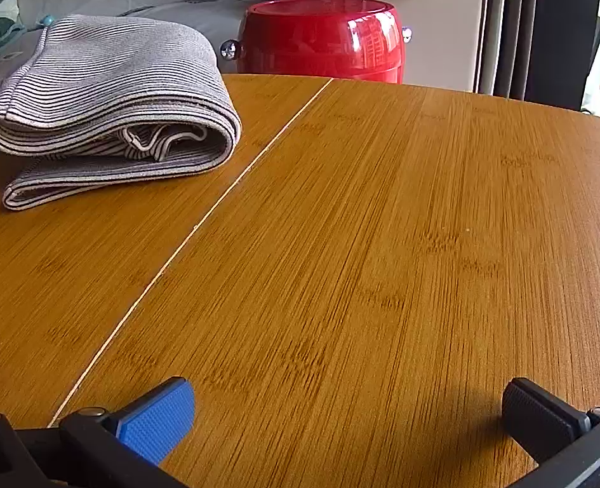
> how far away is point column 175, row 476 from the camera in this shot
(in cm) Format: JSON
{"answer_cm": 13.3}
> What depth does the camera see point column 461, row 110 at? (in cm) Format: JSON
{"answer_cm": 35.2}
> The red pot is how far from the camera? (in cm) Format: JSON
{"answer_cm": 59.6}
